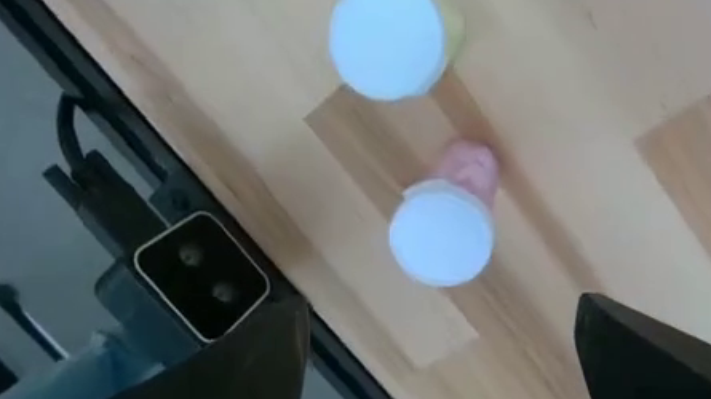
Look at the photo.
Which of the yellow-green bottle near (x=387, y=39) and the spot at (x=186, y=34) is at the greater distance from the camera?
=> The spot at (x=186, y=34)
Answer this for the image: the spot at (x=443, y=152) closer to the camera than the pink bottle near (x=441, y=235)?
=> No
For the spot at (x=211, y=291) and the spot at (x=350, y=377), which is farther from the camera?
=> The spot at (x=350, y=377)
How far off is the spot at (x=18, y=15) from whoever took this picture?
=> About 21.7 centimeters
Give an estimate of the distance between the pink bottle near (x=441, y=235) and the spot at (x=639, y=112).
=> About 8.3 centimeters
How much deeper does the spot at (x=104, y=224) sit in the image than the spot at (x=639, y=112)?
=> About 3.0 centimeters
